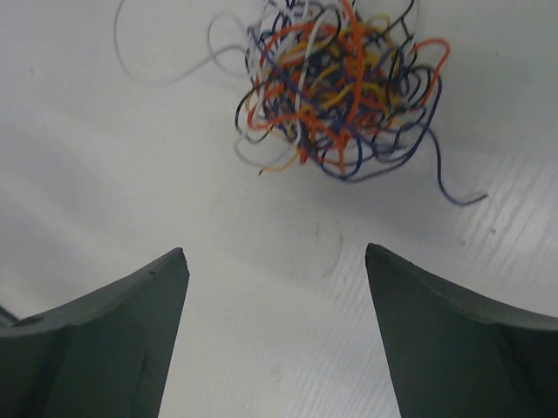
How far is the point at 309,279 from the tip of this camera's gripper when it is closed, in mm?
91

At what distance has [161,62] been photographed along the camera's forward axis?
25.5 cm

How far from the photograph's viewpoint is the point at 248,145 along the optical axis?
0.776 feet

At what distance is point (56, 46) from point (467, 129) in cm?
33.5

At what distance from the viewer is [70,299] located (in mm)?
343

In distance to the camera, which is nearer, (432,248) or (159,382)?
(159,382)

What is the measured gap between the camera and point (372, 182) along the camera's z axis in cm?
20.7

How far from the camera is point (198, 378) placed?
0.948ft

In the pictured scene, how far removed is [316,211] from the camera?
0.22 metres

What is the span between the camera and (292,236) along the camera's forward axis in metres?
0.23

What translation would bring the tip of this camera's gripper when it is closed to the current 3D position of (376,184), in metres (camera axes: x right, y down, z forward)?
(0.060, -0.036, 0.057)

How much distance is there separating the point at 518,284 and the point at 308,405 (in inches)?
6.45

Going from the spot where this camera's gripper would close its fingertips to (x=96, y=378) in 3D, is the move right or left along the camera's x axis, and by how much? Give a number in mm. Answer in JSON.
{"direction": "left", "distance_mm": 39}

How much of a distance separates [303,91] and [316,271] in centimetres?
11.7

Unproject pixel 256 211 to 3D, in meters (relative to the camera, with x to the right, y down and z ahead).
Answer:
(-0.017, -0.002, 0.242)

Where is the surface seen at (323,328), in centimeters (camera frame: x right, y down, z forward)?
(3.0, 8.0, 23.5)

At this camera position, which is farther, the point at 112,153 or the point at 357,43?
the point at 112,153

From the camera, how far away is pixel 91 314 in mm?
78

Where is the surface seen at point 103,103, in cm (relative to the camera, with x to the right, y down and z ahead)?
(-14.9, -9.3, 28.4)

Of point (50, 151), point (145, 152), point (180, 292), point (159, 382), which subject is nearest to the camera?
point (159, 382)

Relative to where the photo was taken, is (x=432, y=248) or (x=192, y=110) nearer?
(x=432, y=248)

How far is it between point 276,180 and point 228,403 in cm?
19.0

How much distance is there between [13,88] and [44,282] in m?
0.20

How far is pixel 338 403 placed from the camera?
23.9 centimetres

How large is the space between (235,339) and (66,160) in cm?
22.5

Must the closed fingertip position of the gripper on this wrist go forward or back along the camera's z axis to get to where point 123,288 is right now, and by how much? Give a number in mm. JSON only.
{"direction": "back", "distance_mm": 52}

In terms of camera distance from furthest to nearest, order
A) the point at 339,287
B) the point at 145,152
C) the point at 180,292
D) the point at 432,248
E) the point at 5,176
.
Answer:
1. the point at 5,176
2. the point at 145,152
3. the point at 339,287
4. the point at 432,248
5. the point at 180,292
